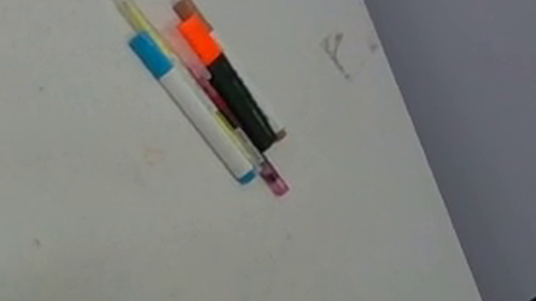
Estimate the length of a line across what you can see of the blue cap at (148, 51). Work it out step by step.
Actual size ≈ 3.2 cm
Opposite edges: (136, 35), (166, 74)
Apparent size = sqrt((166 - 136)^2 + (74 - 35)^2) = 49 px
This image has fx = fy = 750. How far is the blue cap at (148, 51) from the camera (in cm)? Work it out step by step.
Distance from the camera = focal length * actual size / apparent size = 750 * 3.2 / 49 = 49.0 cm
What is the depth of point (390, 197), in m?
0.64
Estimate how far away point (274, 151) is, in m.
0.55
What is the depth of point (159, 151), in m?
0.47
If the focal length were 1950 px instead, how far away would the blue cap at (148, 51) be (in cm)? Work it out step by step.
Distance from the camera = focal length * actual size / apparent size = 1950 * 3.2 / 49 = 127.3 cm
